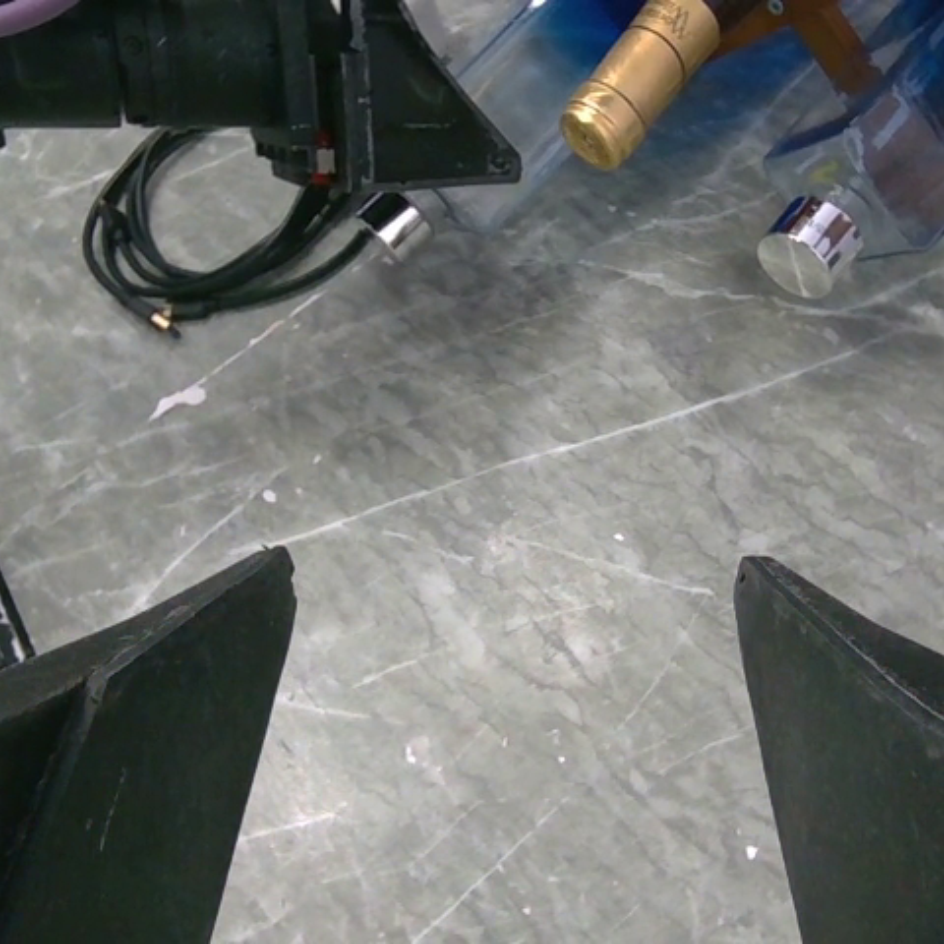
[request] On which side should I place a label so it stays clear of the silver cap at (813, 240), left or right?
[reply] Left
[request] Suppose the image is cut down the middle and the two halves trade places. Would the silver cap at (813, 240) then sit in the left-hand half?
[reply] Yes
